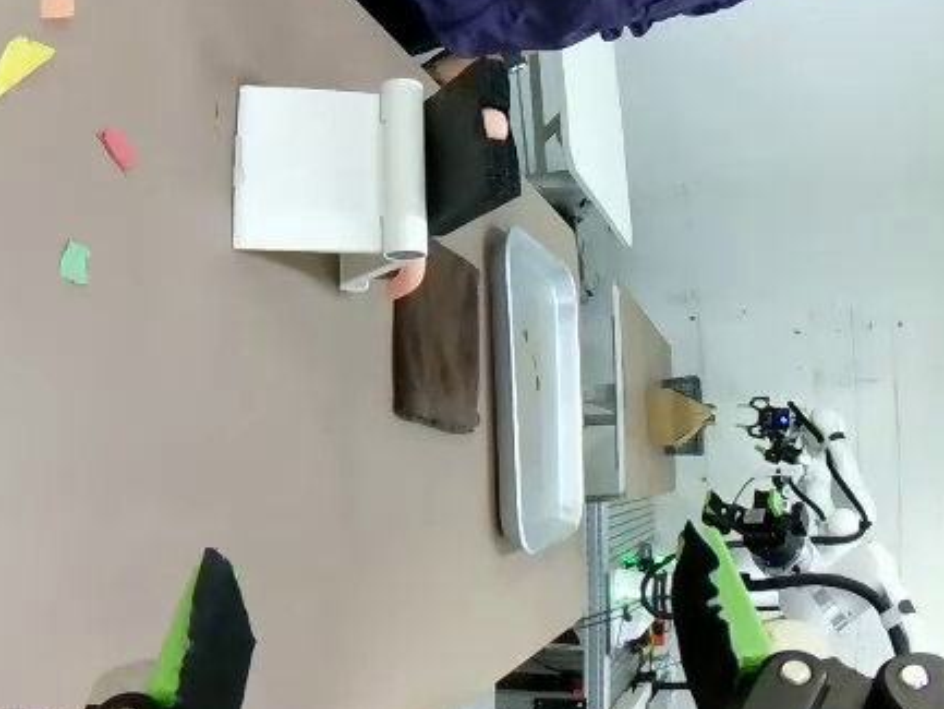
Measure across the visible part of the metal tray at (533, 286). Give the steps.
Real size: about 36.7 cm
Opposite edges: (532, 238), (543, 547)
Size in the image = sqrt((543 - 532)^2 + (547 - 238)^2) = 309 px
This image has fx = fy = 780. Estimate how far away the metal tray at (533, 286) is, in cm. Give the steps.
Depth = focal length * real size / size in the image = 780 * 36.7 / 309 = 92.6 cm
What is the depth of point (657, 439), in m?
2.779
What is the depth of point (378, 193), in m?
0.450
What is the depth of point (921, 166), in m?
3.074
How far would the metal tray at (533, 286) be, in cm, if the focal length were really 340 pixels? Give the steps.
Depth = focal length * real size / size in the image = 340 * 36.7 / 309 = 40.4 cm
